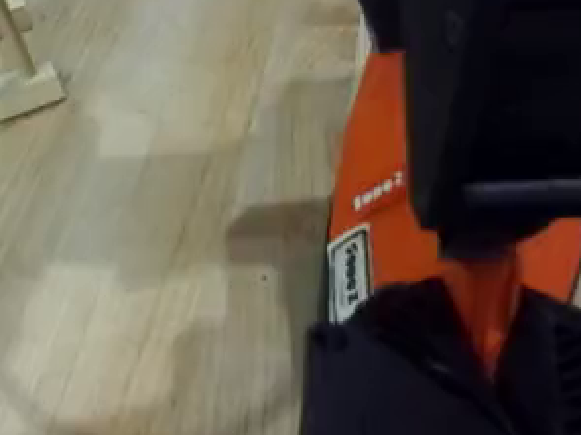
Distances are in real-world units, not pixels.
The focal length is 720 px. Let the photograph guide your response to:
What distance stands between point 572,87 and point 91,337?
21.4 centimetres

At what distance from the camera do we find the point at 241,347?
27.1 cm

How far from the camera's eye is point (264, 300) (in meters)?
0.283

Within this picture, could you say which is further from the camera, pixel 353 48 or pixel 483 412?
pixel 353 48

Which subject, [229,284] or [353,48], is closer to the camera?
[229,284]

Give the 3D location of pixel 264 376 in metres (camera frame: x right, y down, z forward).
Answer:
(-0.009, 0.059, 0.263)

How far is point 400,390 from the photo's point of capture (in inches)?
5.10

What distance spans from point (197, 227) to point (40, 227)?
0.069 m

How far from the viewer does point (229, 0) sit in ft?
1.338

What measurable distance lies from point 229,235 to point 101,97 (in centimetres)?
11.3

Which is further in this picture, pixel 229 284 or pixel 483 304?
pixel 229 284

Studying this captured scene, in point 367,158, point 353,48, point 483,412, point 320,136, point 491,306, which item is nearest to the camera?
point 483,412

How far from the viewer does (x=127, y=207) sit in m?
0.316

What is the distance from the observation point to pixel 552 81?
0.110 m

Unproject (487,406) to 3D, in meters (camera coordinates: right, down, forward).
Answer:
(0.034, 0.033, 0.124)

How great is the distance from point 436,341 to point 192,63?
269 mm

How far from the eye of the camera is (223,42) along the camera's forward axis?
0.385m

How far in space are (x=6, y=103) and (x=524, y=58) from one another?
297 millimetres

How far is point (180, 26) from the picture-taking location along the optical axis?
395 mm

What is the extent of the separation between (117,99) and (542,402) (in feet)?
0.931

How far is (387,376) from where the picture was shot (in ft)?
0.437

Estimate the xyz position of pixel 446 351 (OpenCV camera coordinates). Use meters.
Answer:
(0.030, 0.026, 0.138)

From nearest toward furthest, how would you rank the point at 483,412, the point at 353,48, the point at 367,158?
the point at 483,412
the point at 367,158
the point at 353,48
